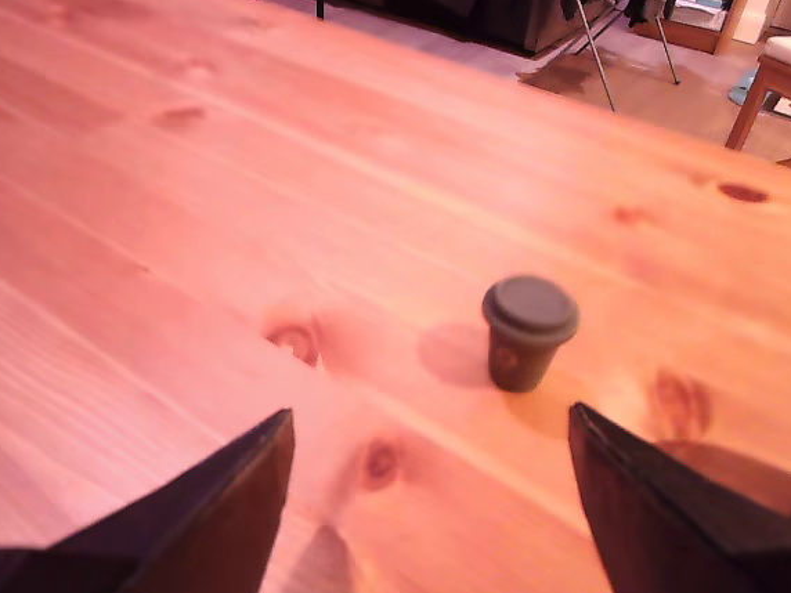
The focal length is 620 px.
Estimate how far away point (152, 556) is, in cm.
7.6
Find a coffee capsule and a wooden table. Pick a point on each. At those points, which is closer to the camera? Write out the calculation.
Coffee capsule: pixel (528, 333), depth ≈ 22.7 cm
Wooden table: pixel (165, 198), depth ≈ 34.5 cm
Comparison: 22.7 < 34.5
Closer: coffee capsule
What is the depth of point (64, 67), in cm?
46.5
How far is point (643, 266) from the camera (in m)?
0.324
